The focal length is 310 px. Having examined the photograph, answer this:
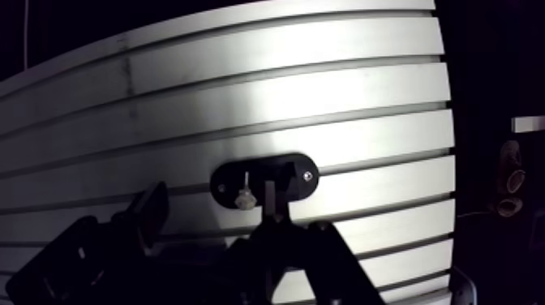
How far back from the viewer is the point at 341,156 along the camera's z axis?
296mm

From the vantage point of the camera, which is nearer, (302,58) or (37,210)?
(302,58)

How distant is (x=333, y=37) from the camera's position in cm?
27.7

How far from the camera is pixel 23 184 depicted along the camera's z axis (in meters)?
0.308

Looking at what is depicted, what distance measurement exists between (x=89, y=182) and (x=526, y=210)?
1965 mm

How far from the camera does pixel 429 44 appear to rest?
0.275 m

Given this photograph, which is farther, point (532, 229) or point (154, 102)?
point (532, 229)

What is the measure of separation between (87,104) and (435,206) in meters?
0.395

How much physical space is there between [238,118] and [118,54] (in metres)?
0.148

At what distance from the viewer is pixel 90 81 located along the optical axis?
0.287 metres

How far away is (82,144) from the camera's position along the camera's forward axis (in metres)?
0.298

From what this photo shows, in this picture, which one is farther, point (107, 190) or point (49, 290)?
point (107, 190)

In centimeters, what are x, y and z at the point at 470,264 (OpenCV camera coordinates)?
(109.3, 56.4, 135.8)

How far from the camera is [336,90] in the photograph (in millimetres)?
286

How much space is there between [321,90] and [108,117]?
8.65 inches

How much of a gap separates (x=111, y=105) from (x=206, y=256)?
187 millimetres

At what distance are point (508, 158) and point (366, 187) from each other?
1.400 m

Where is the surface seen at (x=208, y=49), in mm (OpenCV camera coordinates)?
(-59, -107, 281)

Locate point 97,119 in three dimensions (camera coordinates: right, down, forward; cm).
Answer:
(-18.3, -4.4, 29.4)

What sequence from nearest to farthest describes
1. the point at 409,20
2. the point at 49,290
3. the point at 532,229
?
the point at 49,290 < the point at 409,20 < the point at 532,229

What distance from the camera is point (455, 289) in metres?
0.318

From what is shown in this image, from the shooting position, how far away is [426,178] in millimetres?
298

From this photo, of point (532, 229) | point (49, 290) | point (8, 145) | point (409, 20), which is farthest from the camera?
point (532, 229)
